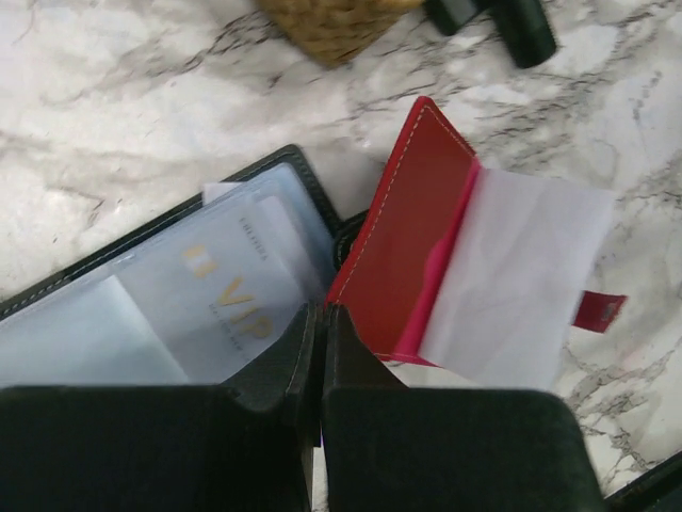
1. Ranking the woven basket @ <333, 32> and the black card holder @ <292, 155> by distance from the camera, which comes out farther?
the black card holder
